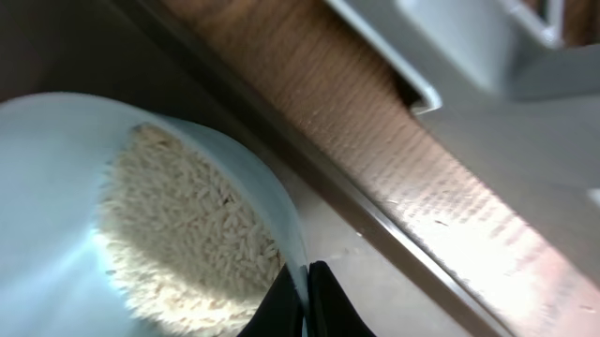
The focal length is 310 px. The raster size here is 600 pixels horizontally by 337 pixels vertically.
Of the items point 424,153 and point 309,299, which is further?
point 424,153

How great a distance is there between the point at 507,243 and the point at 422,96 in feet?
0.293

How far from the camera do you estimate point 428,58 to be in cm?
8.3

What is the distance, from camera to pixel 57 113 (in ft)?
0.333

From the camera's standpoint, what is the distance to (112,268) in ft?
0.451

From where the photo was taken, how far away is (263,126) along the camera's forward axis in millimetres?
131

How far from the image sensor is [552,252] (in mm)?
143

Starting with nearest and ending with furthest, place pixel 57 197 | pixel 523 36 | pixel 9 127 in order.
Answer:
pixel 523 36
pixel 9 127
pixel 57 197

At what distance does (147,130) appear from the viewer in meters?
0.125

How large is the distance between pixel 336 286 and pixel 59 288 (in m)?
0.124

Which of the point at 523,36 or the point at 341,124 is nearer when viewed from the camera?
the point at 523,36

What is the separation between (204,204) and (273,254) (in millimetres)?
36

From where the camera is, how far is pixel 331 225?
139 millimetres

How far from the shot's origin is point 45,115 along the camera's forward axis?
0.328ft

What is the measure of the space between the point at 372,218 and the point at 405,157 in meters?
0.031

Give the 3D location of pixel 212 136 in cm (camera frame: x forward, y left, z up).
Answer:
(12.4, 3.6, 1.3)

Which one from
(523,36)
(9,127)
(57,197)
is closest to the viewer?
(523,36)

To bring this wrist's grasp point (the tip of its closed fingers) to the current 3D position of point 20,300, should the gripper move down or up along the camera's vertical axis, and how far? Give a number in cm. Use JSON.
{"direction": "down", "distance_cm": 1.7}

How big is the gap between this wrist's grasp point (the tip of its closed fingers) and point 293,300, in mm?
26

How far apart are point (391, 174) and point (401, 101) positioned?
0.032 m

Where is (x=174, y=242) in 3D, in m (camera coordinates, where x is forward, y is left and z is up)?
(0.134, 0.056, -0.033)

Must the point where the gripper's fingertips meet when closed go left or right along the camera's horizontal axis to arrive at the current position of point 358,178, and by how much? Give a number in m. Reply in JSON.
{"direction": "right", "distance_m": 0.026}

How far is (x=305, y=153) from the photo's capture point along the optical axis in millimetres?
133

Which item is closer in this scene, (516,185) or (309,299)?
(309,299)

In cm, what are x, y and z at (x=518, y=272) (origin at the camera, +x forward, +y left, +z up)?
(14.4, -10.4, -5.0)

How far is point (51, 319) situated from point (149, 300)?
0.036m

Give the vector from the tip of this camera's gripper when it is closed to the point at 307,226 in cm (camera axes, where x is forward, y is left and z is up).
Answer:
(4.4, -0.4, 0.8)
